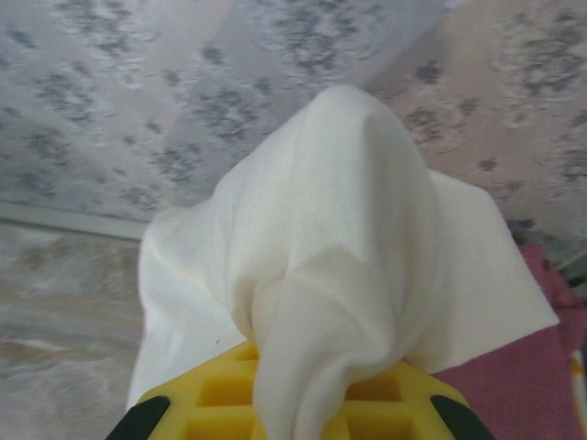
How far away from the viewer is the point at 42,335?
1.083 feet

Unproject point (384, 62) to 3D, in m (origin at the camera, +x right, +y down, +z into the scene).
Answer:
(0.046, -0.081, 0.182)

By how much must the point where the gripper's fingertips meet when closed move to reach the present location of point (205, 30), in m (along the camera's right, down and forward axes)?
(-0.047, -0.133, 0.090)

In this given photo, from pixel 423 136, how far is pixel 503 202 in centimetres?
9.4

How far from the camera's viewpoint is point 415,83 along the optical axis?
7.49 inches

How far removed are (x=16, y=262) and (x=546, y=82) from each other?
0.469 metres

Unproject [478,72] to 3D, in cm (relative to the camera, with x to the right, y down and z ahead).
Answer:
(9.2, -7.4, 17.8)

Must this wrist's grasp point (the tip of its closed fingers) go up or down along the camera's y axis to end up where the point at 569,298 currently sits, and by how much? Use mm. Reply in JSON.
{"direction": "down", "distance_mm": 24}

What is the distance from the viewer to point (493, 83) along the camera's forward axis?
182mm

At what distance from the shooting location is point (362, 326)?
66 millimetres

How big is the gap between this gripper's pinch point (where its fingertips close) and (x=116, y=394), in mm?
285

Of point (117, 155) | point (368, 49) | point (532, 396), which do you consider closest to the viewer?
point (368, 49)

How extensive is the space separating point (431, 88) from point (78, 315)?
35.6cm

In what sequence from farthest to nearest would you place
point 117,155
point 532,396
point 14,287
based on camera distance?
1. point 14,287
2. point 117,155
3. point 532,396

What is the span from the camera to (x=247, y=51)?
0.191 meters

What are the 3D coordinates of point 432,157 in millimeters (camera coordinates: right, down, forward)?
(91, -42, 236)

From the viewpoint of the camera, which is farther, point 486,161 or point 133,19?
point 486,161

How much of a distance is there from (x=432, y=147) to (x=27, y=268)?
1.310 feet

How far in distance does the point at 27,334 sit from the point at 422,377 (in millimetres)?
388

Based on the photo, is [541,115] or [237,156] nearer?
[541,115]

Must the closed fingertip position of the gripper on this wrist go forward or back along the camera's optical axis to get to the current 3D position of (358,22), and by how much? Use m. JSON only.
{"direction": "forward", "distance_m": 0.074}

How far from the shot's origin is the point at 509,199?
0.260 m

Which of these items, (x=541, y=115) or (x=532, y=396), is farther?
(x=532, y=396)

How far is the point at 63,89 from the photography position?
23.9 cm

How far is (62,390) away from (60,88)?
0.250 m

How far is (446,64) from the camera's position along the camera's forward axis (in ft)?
0.582

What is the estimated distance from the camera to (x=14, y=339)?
32.9 cm
